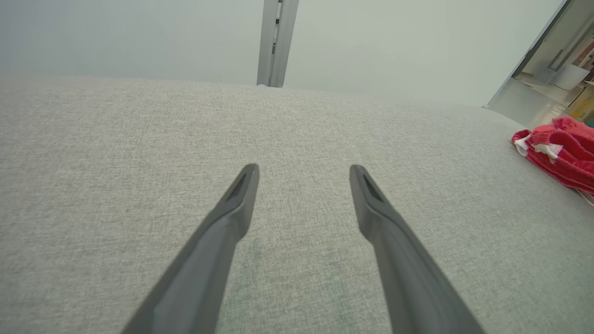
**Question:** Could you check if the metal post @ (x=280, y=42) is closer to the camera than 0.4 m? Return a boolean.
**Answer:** false

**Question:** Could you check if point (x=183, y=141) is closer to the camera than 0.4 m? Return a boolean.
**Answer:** true

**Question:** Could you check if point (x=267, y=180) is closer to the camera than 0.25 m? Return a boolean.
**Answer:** true

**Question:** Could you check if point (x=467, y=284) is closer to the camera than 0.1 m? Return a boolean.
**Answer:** false

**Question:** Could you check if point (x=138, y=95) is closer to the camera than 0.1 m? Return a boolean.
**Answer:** false

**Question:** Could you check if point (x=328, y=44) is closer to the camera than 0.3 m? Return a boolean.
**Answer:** false

